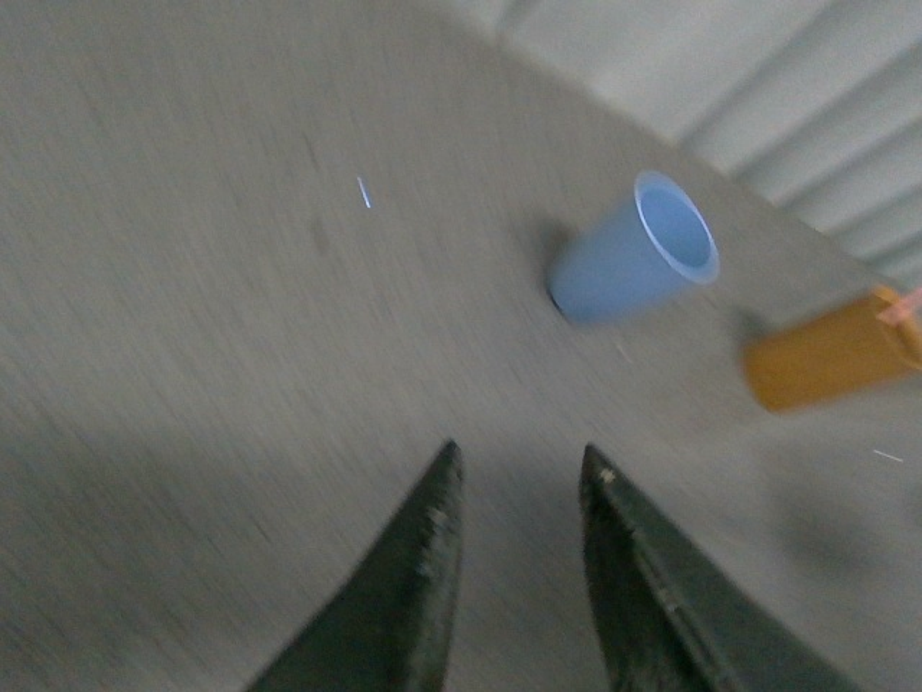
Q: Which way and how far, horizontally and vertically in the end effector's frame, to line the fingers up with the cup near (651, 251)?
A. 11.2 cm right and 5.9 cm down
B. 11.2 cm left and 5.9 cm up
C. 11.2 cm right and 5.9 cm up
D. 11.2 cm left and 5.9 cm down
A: A
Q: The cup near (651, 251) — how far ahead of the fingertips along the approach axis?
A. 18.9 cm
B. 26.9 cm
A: B
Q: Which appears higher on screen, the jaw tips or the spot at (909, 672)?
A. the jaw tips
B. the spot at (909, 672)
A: A
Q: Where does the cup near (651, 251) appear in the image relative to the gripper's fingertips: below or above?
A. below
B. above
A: B
